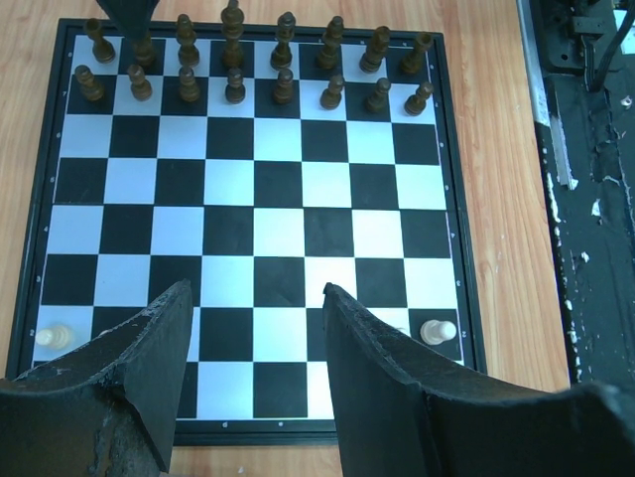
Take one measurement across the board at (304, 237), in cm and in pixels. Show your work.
Real size ≈ 31.4 cm
Opposite edges: (27, 228), (469, 243)
Apparent size = √((469 − 27)² + (243 − 228)²) = 442 px
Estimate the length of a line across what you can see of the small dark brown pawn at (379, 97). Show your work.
Real size ≈ 2.6 cm
Opposite edges: (371, 111), (389, 81)
Apparent size = √((389 − 371)² + (111 − 81)²) = 35 px
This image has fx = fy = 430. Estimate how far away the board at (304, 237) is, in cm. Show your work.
Distance from the camera = focal length × real size ÷ apparent size = 430 × 31.4 ÷ 442 = 30.5 cm
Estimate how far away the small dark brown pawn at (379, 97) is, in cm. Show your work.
Distance from the camera = focal length × real size ÷ apparent size = 430 × 2.6 ÷ 35 = 31.9 cm
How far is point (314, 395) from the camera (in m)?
0.278
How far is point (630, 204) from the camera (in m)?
0.346
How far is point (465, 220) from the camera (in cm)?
31.4
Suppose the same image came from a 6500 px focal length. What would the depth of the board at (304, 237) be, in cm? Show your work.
Distance from the camera = focal length × real size ÷ apparent size = 6500 × 31.4 ÷ 442 = 461.8 cm
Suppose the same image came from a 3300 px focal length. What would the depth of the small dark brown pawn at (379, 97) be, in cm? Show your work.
Distance from the camera = focal length × real size ÷ apparent size = 3300 × 2.6 ÷ 35 = 245.1 cm
